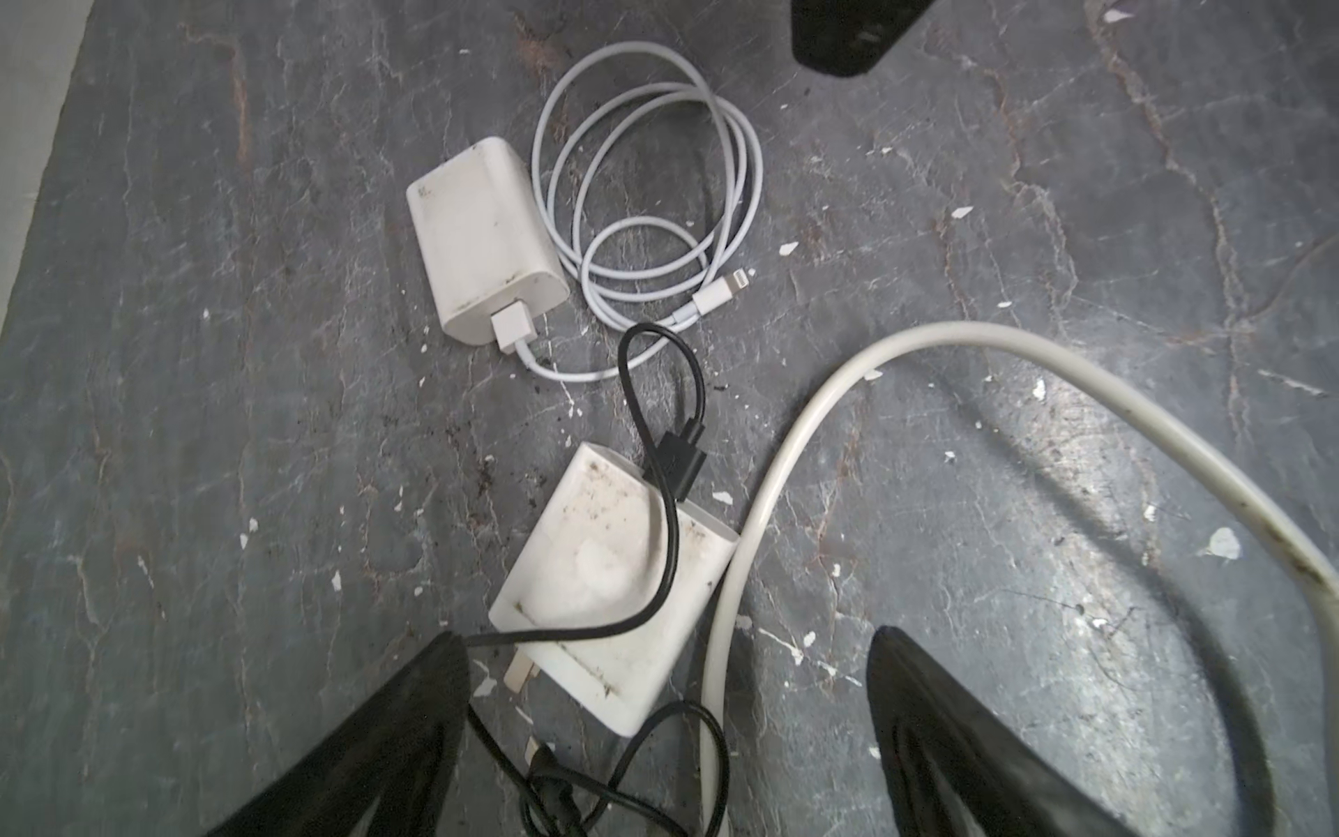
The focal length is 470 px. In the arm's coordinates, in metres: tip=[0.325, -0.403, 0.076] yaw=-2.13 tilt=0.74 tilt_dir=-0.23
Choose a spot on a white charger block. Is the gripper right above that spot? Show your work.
White charger block: pixel (490, 257)
Going straight down, the gripper lands at: (717, 611)
Offset right in the picture ≈ -0.074 m
Offset up in the picture ≈ 0.112 m
Picture right, in the arm's axes = (cos(yaw), sin(yaw)) = (cos(-2.13), sin(-2.13)) = (-0.531, -0.848)
Picture up, in the arm's axes = (-sin(yaw), cos(yaw)) = (0.848, -0.531)
Move = offset right × picture right + offset up × picture up = -0.074 × (-0.531, -0.848) + 0.112 × (0.848, -0.531) = (0.134, 0.003) m
Goal = tip + move = (0.325, -0.403) + (0.134, 0.003) = (0.459, -0.400) m
Distance to move = √(0.134² + 0.003²) = 0.134 m
Lined up (within 0.02 m)? 0.134 ≥ 0.02, so no
